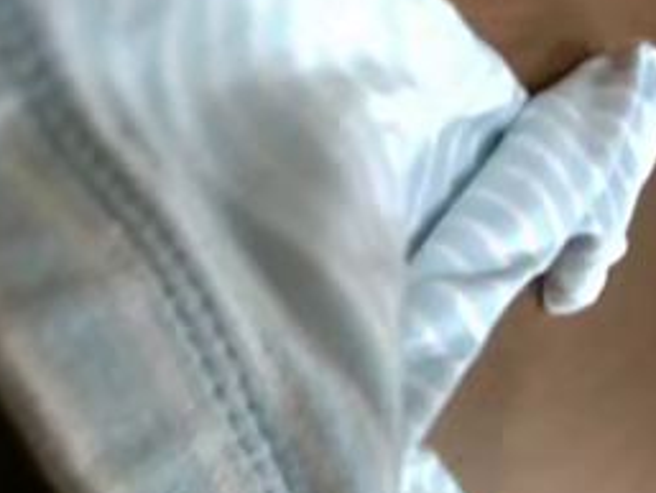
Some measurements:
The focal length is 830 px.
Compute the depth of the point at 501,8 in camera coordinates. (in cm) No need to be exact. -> 20
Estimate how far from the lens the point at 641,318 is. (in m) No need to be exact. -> 0.35
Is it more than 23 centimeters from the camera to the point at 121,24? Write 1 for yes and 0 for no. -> 0
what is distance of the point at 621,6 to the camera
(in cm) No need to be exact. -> 26
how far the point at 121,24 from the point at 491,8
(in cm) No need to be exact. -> 12
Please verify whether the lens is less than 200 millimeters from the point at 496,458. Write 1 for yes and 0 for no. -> 0
